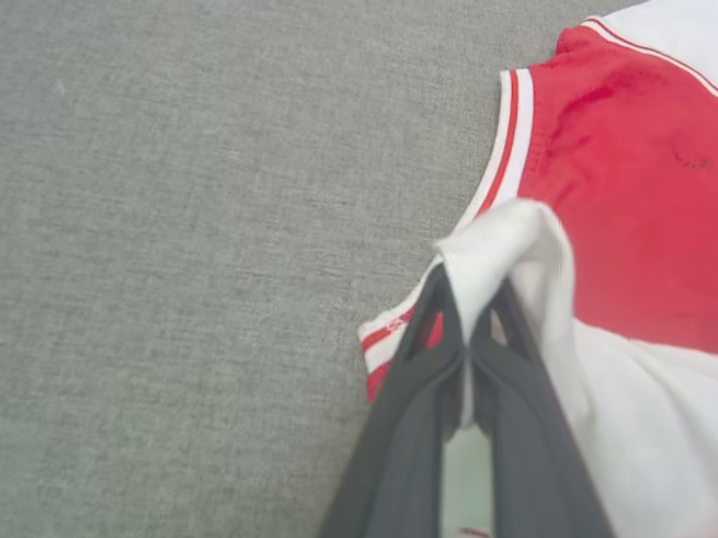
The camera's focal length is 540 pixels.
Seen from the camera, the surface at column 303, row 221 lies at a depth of 20.4 cm.
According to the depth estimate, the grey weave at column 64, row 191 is 20.4 cm from the camera.
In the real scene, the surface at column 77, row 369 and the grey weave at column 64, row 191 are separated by 6.4 cm, point to point.
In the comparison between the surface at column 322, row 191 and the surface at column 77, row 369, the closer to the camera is the surface at column 77, row 369.
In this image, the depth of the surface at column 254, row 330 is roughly 18.4 cm.
